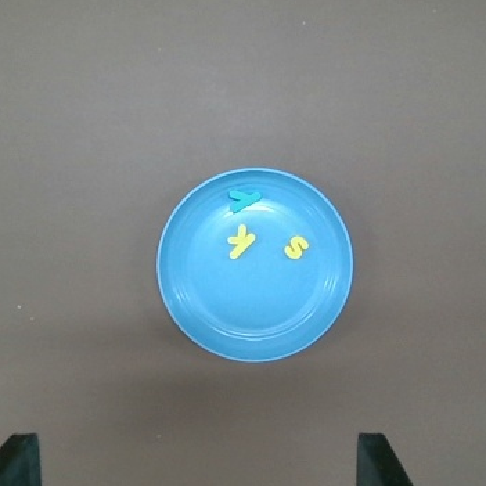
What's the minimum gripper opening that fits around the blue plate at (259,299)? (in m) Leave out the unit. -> 0.198
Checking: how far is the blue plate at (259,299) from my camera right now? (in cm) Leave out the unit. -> 56.3
